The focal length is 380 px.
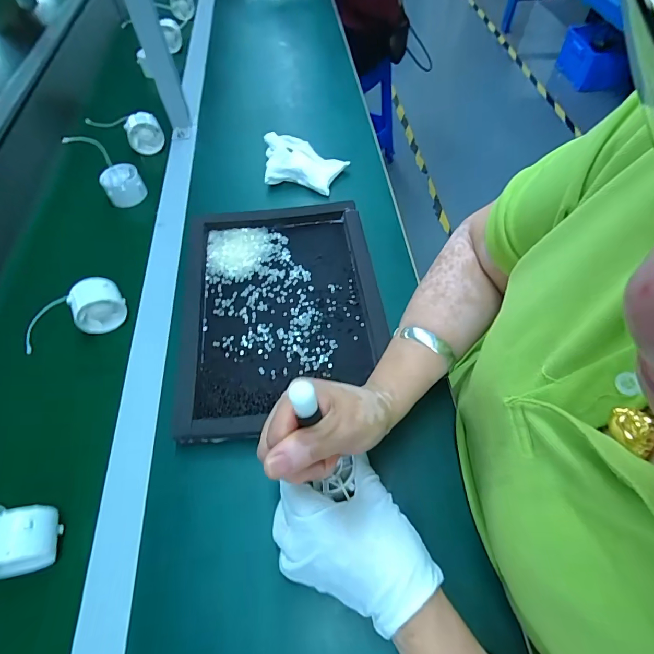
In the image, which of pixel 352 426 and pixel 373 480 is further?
pixel 373 480

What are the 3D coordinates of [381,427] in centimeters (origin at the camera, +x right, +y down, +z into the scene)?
(3.9, 7.3, 27.3)

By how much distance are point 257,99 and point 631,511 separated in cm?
80.8

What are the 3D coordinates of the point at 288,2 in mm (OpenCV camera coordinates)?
(-98, -820, 981)

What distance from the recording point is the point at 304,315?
42.7 centimetres

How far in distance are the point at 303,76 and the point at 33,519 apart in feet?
2.668

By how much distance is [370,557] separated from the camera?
0.825 feet

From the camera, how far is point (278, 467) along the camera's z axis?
23.5 cm

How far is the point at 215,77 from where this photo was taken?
77.7 centimetres

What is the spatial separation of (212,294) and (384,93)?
1.409 metres

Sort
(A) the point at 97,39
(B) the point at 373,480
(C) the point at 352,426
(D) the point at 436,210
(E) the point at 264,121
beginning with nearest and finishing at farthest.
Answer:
1. (C) the point at 352,426
2. (B) the point at 373,480
3. (E) the point at 264,121
4. (A) the point at 97,39
5. (D) the point at 436,210

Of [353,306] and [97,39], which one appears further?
[97,39]

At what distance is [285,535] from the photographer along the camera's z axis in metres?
0.290

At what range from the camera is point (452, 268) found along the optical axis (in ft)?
1.160

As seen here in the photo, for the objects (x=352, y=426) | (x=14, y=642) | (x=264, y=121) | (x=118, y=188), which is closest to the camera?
(x=352, y=426)

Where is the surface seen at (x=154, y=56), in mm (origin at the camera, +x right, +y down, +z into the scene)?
(-281, -439, 630)

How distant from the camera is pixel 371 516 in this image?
0.273m

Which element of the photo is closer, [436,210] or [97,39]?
[97,39]

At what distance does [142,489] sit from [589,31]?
2.887m

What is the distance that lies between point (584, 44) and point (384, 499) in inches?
107.29

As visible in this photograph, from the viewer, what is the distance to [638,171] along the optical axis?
19.5cm

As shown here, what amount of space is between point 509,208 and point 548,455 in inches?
7.44

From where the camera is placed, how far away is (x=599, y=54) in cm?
196.9
